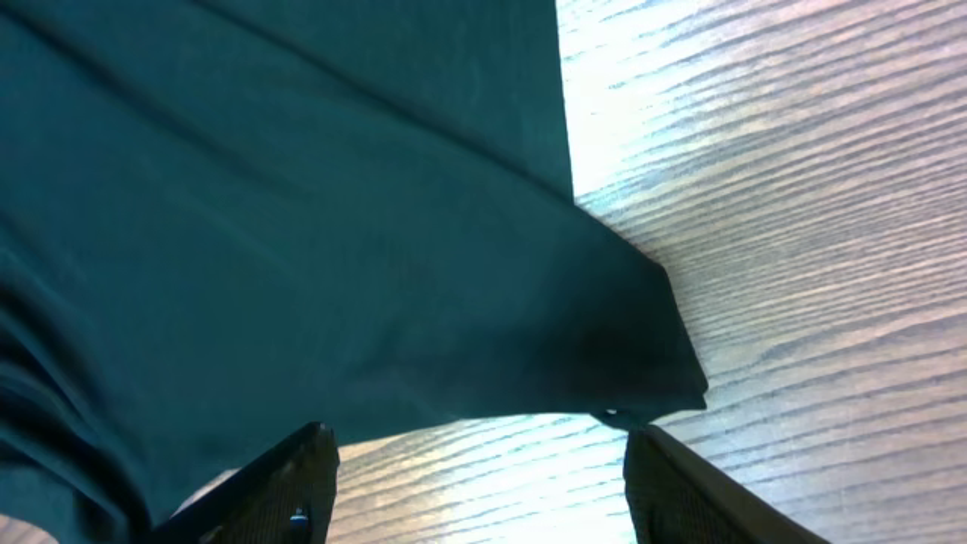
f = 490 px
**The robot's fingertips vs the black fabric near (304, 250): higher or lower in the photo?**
lower

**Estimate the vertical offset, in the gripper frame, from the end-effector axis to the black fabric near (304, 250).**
down: 30 mm

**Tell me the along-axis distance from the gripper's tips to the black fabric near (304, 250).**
approximately 175 mm

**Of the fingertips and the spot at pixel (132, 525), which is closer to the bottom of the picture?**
the spot at pixel (132, 525)

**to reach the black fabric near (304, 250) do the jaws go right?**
no

